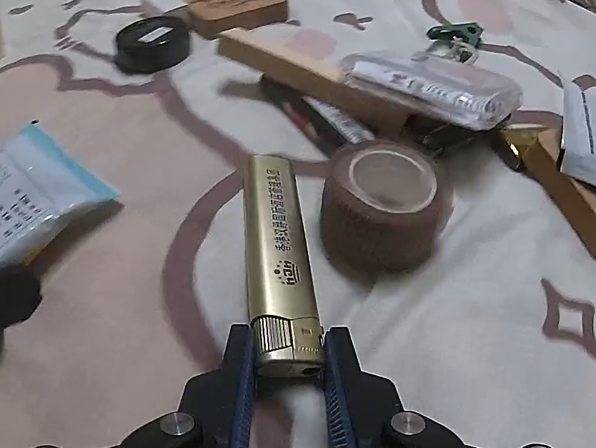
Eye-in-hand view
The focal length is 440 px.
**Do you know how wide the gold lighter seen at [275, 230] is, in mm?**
19

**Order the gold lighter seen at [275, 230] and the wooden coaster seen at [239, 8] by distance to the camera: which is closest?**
gold lighter

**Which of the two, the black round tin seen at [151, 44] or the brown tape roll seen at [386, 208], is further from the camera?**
black round tin

